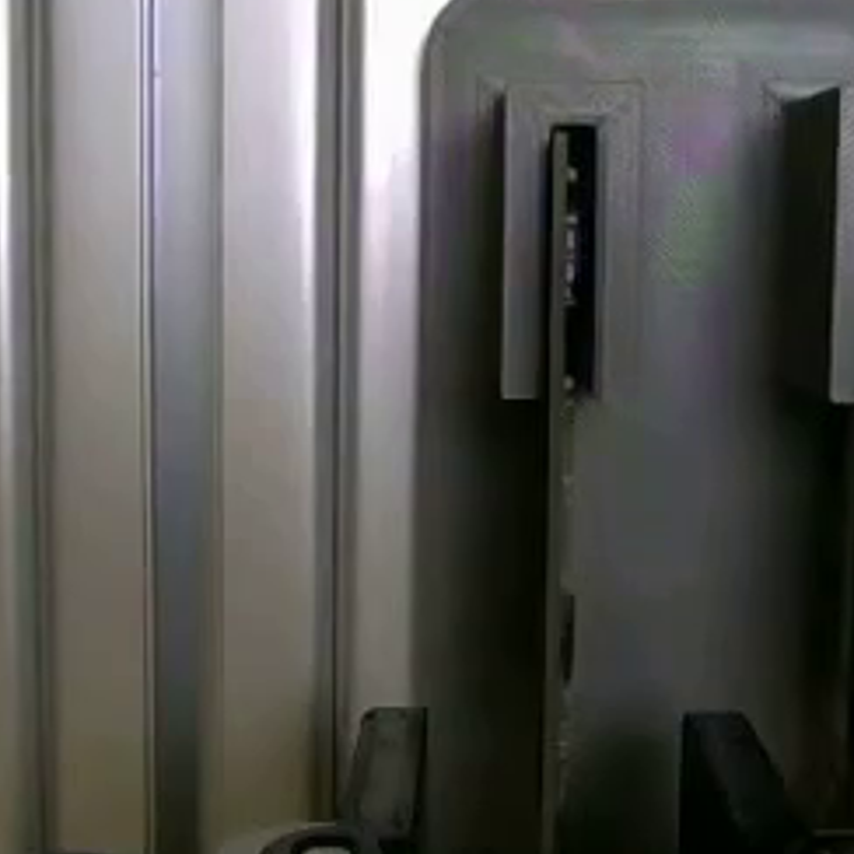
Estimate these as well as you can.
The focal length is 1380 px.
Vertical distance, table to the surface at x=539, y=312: 27 millimeters
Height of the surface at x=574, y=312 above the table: 24 millimeters
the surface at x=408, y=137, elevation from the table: 0 millimeters
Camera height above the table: 180 millimeters
